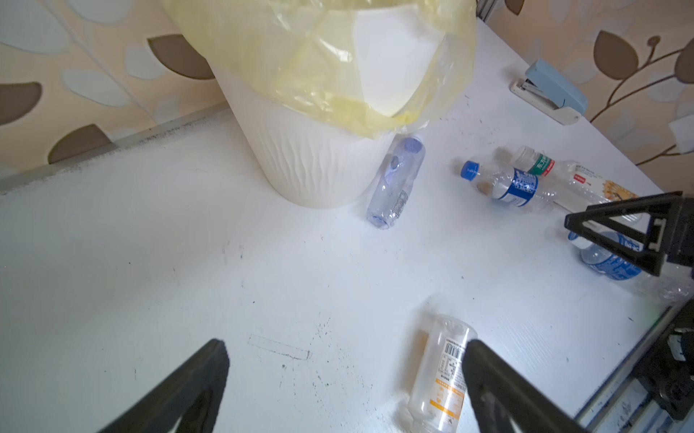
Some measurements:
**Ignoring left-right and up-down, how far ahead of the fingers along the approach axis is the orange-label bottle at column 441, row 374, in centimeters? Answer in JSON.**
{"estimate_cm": 11.5}

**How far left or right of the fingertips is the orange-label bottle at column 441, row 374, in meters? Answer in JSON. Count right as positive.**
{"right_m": 0.114}

